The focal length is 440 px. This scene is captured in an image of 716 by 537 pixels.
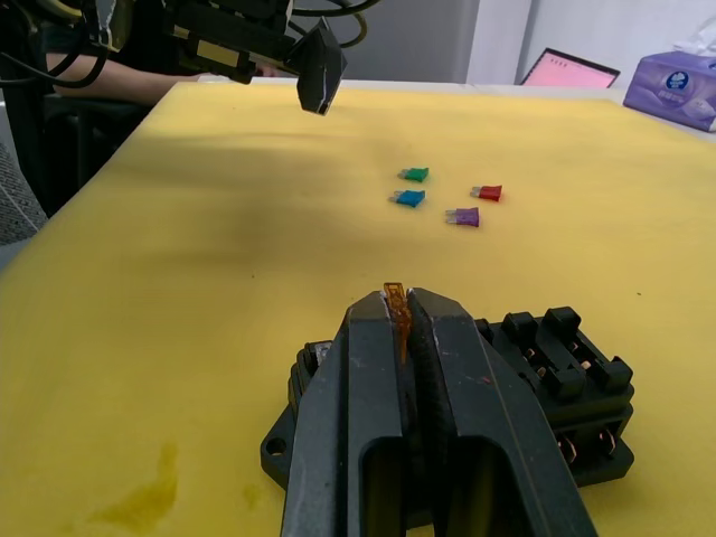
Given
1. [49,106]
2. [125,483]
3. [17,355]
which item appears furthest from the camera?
[49,106]

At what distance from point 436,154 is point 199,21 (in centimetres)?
18.9

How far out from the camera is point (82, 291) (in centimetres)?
17.9

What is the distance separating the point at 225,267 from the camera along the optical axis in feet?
0.645

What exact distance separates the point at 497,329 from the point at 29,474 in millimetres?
135

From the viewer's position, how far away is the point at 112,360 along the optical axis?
148 mm

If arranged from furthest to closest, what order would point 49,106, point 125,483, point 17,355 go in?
1. point 49,106
2. point 17,355
3. point 125,483

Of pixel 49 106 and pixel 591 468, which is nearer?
pixel 591 468

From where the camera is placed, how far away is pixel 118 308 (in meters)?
0.171

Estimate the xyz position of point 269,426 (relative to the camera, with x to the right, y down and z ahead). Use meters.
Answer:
(-0.027, 0.049, 0.130)

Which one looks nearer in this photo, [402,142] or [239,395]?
[239,395]

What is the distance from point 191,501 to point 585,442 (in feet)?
0.343

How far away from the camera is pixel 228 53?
0.202 metres

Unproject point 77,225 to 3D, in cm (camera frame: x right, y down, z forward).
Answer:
(-14.2, -1.8, 22.2)

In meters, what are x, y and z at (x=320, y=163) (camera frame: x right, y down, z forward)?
(-0.026, -0.067, 0.304)

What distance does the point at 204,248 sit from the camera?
208mm

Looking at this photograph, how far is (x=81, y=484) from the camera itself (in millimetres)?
113

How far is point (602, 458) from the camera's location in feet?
0.389

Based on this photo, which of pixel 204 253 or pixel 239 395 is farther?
pixel 204 253

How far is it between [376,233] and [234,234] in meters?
0.072

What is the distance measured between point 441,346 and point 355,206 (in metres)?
0.189

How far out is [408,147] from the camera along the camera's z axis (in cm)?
34.1

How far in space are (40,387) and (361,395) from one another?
0.127m
